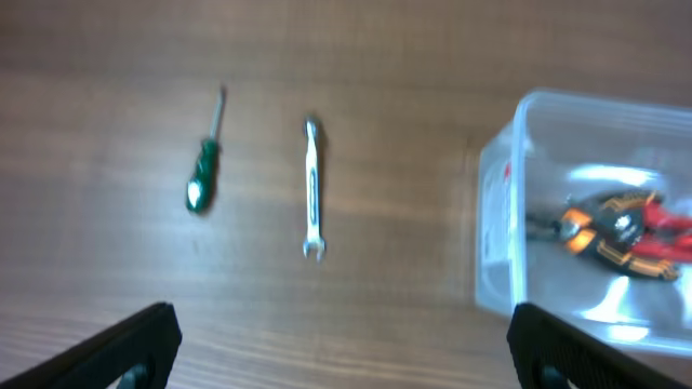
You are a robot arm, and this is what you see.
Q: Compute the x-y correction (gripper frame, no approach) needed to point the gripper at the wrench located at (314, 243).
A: Move 1.2 inches left and 4.5 inches down.
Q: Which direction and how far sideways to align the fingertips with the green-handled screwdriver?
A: Roughly 5.4 inches left.
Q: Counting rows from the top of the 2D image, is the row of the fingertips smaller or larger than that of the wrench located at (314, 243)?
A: The row number is larger for the fingertips.
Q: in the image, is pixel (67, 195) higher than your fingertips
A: Yes.
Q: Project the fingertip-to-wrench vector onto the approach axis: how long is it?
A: 8.2 inches along the approach axis.
